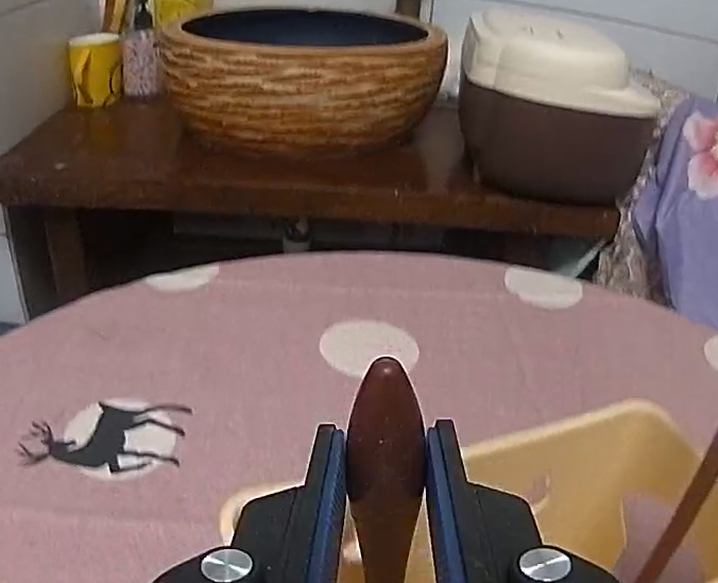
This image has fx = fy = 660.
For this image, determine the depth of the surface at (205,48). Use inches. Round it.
I'd estimate 27 inches.
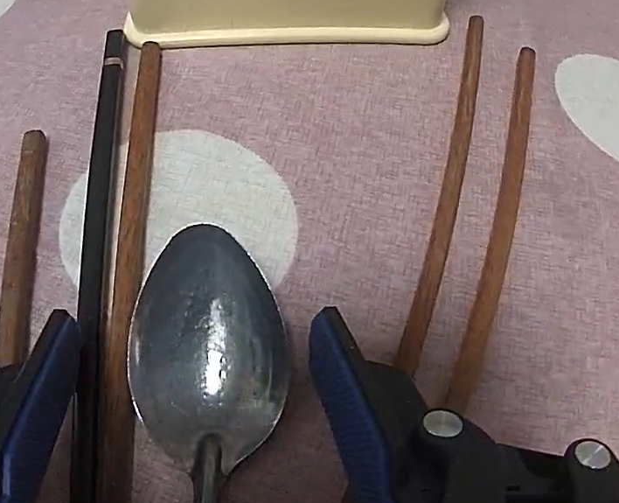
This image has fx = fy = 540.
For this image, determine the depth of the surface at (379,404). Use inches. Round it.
I'd estimate 4 inches.
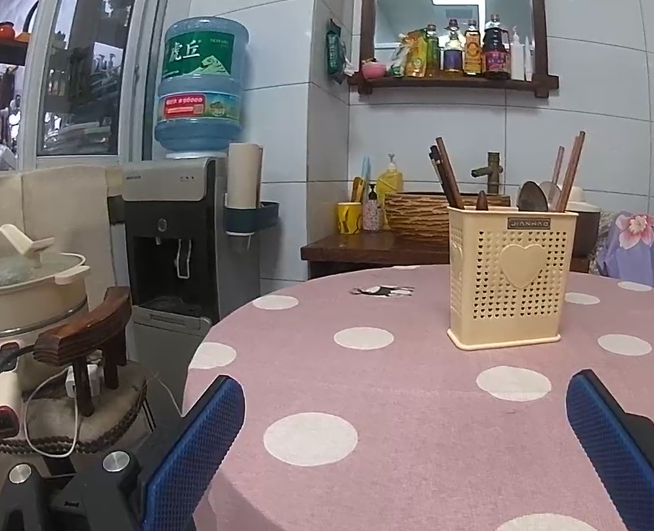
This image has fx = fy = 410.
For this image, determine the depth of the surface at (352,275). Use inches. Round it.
I'd estimate 31 inches.
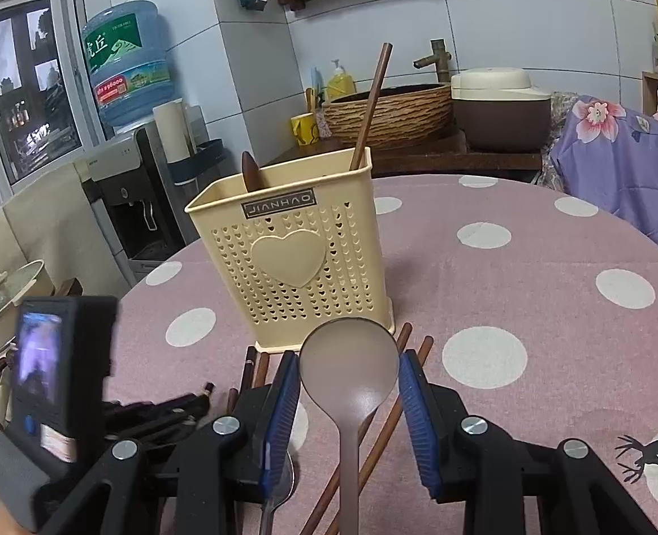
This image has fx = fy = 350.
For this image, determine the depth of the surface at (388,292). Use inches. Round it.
I'd estimate 14 inches.
